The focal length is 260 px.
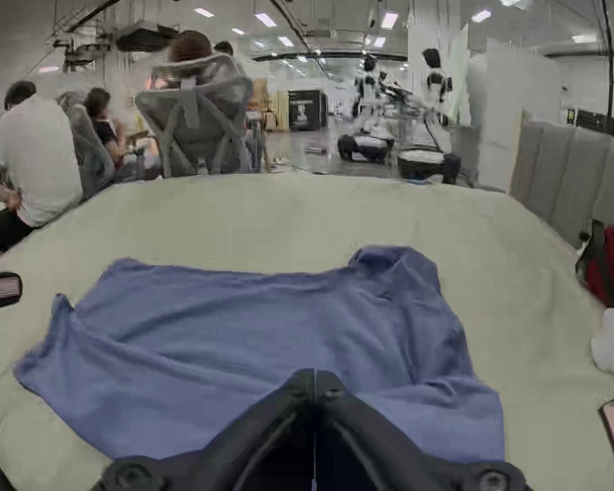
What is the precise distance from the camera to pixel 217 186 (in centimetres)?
92.9

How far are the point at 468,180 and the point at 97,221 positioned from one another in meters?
3.425

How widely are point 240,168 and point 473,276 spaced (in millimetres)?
1194

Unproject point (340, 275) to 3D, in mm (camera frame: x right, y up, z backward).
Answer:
(53, -47, -399)

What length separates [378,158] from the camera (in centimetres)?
338.2

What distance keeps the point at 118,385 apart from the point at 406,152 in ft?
9.758

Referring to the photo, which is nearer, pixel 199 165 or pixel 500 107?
pixel 199 165

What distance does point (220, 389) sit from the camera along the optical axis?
0.241 meters

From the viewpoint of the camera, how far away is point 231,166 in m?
1.254

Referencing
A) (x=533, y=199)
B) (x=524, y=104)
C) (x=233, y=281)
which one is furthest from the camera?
(x=524, y=104)

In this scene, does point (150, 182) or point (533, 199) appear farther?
point (150, 182)

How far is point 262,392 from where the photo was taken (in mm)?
240

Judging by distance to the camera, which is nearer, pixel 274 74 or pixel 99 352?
pixel 99 352

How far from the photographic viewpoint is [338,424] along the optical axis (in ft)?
0.233

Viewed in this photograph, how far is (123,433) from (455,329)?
41.4 centimetres

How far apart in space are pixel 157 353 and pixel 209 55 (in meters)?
1.081

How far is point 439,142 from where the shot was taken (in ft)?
8.109

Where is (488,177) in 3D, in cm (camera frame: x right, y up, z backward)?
(206.3, 80.3, -242.4)

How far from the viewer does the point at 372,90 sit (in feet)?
9.771

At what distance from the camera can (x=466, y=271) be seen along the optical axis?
42.6cm

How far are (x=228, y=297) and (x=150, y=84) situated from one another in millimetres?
1043

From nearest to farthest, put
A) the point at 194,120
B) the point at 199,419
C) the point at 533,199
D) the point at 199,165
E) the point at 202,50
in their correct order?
the point at 199,419, the point at 533,199, the point at 202,50, the point at 194,120, the point at 199,165

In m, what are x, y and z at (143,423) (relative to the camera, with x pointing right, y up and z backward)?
(-0.174, -0.182, -0.193)
